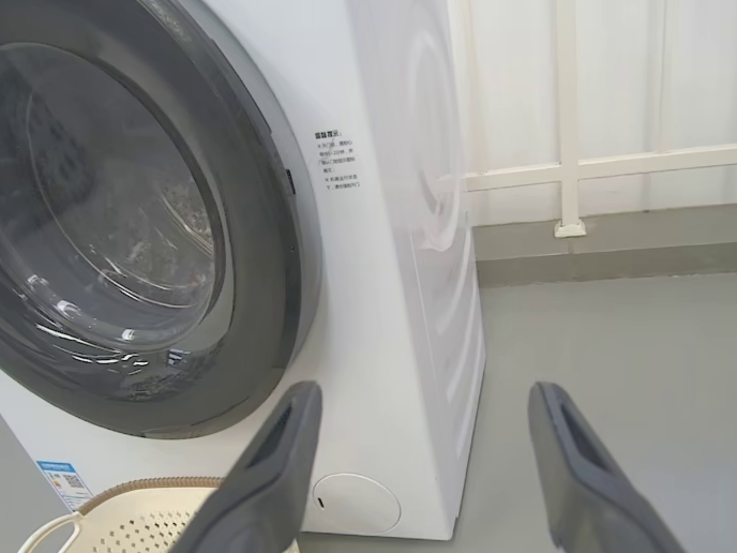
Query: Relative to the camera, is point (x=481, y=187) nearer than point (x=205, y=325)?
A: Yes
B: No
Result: B
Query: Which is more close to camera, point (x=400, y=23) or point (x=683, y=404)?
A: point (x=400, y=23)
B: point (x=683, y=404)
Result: A
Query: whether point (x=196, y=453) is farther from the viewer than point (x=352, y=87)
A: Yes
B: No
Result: A
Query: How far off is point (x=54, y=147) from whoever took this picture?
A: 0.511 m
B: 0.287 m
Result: A
